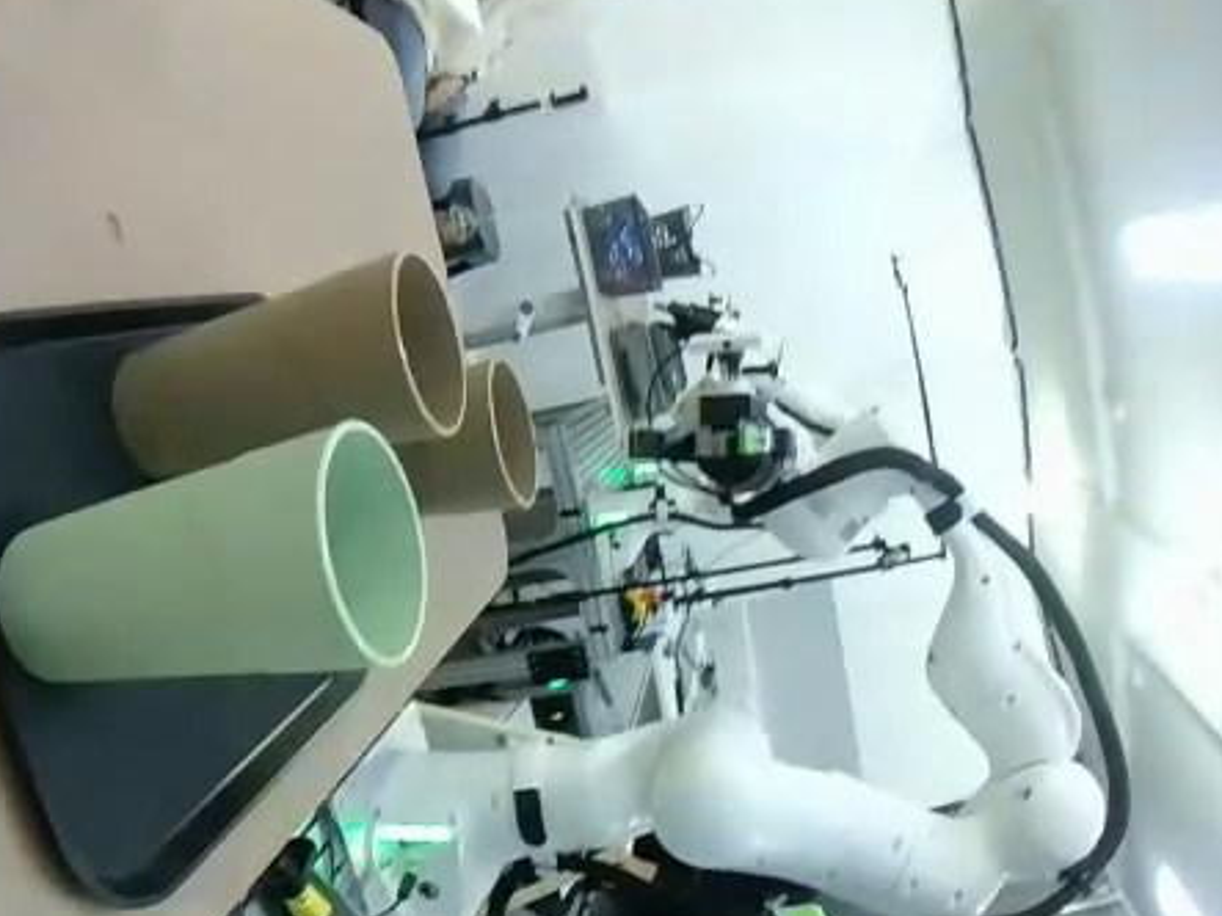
Checking the tray against the mint cup seen at x=274, y=558, the one with less depth is the mint cup.
The width of the mint cup seen at x=274, y=558 is 7.1 cm.
Measured from the camera, the tan cup seen at x=359, y=343 is 40.6 cm away.
